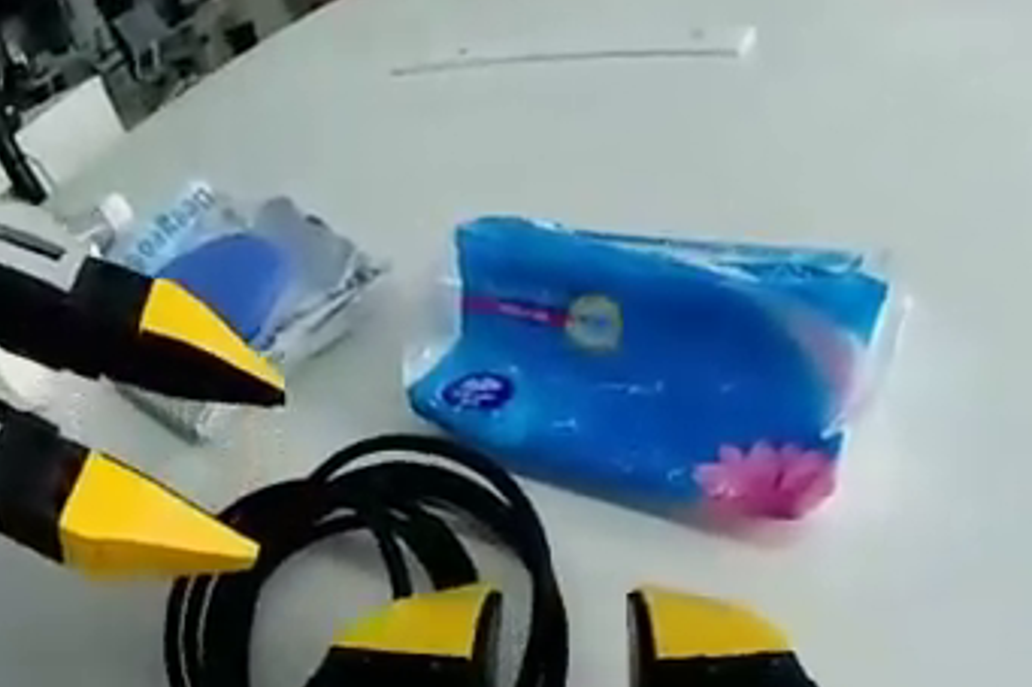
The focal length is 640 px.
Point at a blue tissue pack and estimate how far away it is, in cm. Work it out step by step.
Position in the image: (643, 370)
Opposite edges: (636, 501), (662, 242)
Size in pixels = √((662 - 636)² + (501 - 242)²) = 260 px
Physical size ≈ 7.5 cm
Distance from the camera = focal length × physical size / size in pixels = 640 × 7.5 / 260 = 18.5 cm
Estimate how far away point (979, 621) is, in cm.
11.6
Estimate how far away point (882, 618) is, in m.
0.126
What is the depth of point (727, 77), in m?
0.367
